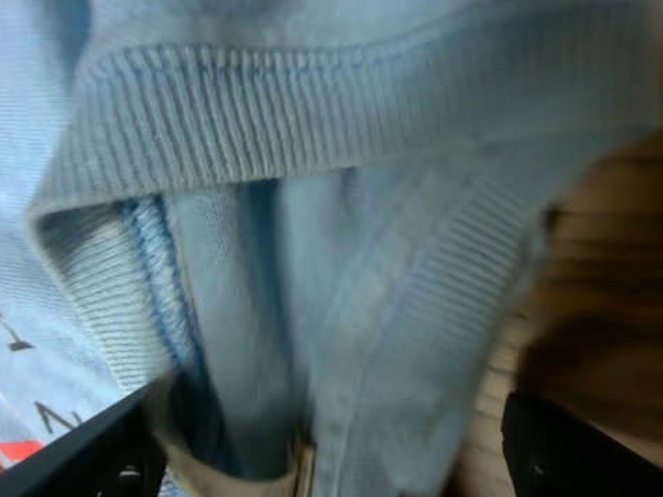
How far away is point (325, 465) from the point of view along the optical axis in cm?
10.1

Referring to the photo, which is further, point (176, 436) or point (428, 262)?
point (176, 436)

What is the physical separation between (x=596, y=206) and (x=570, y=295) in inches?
0.75

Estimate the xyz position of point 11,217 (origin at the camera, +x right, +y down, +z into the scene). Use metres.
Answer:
(-0.072, -0.007, 0.102)

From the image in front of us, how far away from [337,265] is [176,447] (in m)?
0.056

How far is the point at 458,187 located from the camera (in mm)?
75

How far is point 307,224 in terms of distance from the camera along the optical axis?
83 millimetres

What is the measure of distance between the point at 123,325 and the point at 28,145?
44mm

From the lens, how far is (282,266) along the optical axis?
87mm

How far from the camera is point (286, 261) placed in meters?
0.087

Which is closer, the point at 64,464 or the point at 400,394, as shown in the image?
the point at 64,464

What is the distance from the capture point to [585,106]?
0.237 feet

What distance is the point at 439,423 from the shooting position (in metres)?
0.096

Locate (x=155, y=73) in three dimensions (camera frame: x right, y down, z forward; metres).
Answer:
(-0.026, -0.026, 0.066)

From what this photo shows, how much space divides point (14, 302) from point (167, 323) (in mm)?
54

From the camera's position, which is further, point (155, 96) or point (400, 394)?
point (400, 394)

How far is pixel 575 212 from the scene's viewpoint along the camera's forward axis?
8.7 cm

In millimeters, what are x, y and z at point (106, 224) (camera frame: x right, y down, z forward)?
(-39, -4, 79)

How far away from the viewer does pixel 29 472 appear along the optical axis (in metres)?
0.059
